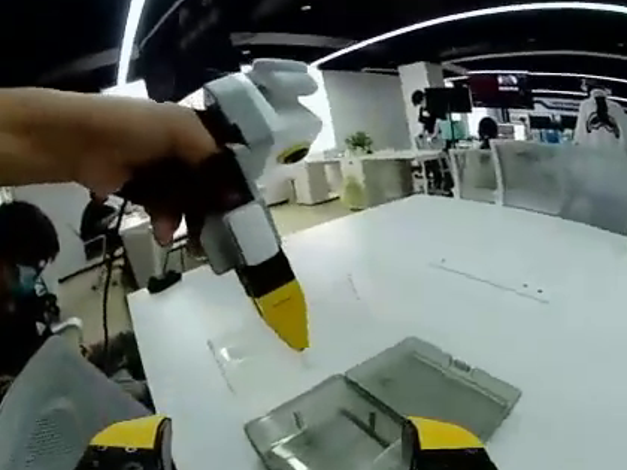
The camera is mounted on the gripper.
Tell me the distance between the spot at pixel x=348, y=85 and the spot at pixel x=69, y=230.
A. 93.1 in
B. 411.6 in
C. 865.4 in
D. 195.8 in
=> D
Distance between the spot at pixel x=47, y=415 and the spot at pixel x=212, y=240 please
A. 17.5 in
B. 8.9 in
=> B
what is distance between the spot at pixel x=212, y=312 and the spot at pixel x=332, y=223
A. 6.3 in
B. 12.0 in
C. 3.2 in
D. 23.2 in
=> D
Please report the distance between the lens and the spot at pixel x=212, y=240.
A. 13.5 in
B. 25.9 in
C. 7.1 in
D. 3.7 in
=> C
